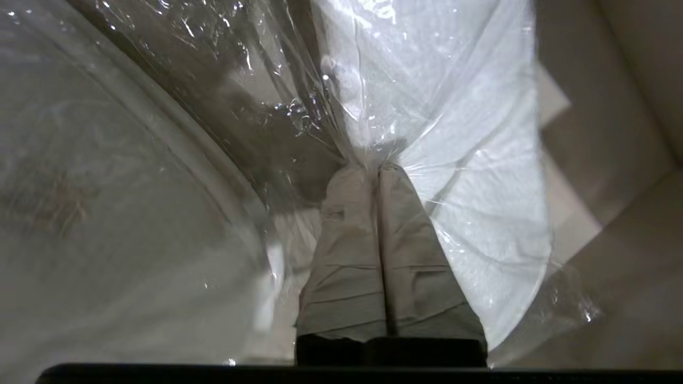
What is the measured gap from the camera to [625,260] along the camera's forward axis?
0.865 feet

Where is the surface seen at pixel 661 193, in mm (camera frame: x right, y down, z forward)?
(235, 0, 253)

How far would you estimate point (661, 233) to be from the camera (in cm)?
25.1

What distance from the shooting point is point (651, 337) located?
0.236m

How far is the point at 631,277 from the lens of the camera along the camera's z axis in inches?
10.18

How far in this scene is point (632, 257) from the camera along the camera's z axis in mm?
261

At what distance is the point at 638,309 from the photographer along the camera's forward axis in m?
0.248

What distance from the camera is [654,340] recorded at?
0.768ft

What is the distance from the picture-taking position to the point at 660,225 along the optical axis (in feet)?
0.827

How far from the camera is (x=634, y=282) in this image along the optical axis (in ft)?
0.839
